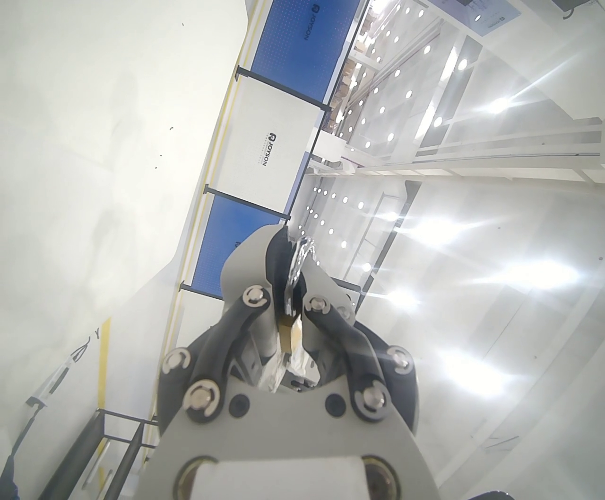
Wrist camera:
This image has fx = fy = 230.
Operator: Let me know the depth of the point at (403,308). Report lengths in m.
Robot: 5.03 metres
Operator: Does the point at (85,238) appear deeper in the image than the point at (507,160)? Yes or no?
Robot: No
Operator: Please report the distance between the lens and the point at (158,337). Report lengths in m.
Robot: 3.09 metres
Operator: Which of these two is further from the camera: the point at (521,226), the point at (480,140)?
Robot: The point at (480,140)
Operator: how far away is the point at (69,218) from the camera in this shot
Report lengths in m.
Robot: 0.20 metres
